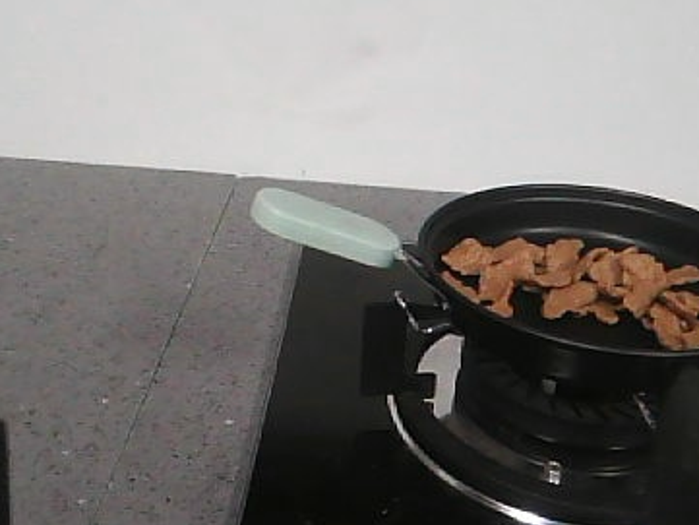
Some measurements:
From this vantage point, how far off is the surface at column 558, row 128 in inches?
around 27.0 inches
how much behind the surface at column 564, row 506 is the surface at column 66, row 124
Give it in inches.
around 12.1 inches
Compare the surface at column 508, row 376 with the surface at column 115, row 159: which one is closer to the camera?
the surface at column 508, row 376
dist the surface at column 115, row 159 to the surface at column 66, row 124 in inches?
around 1.7 inches
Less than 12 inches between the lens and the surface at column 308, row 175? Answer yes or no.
no
